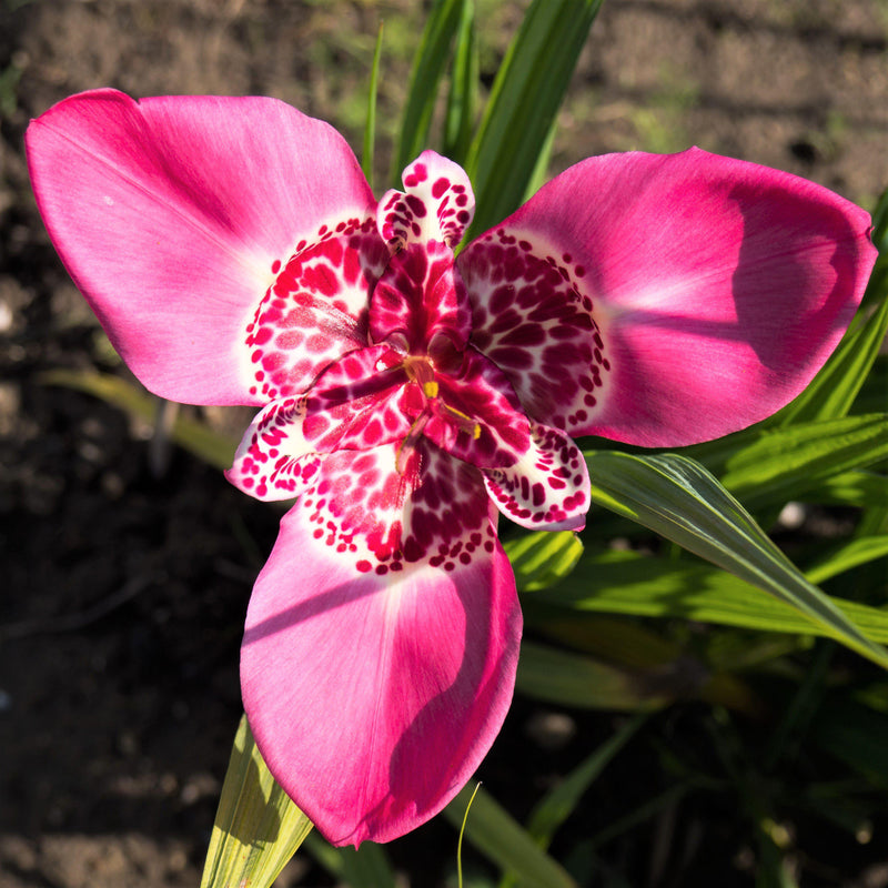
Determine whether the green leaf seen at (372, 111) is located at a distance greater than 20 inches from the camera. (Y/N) N
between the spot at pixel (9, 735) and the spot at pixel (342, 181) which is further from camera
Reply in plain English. It's the spot at pixel (9, 735).
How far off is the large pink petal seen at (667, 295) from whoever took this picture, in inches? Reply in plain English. Approximately 7.7 inches.
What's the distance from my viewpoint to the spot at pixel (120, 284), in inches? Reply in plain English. Depth: 7.5 inches.
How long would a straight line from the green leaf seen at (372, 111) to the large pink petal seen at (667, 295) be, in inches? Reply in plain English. My estimate is 2.9 inches.
